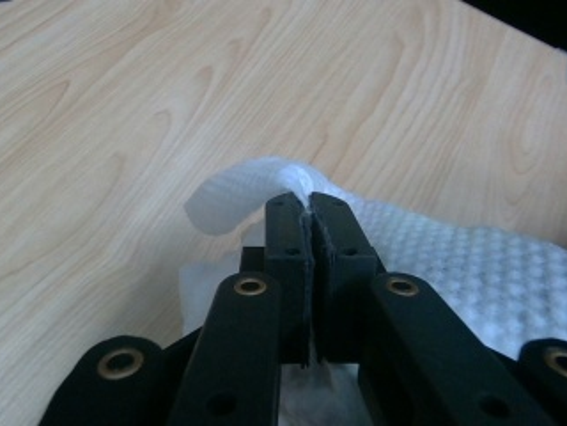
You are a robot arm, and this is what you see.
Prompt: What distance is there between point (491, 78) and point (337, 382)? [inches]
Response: 12.5 inches

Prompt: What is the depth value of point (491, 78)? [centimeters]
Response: 31.9 centimeters

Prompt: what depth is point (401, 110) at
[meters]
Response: 0.282 meters

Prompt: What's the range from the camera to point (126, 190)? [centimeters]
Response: 21.0 centimeters

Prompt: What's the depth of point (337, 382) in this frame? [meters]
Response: 0.084 meters

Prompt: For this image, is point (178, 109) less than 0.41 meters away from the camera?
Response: yes

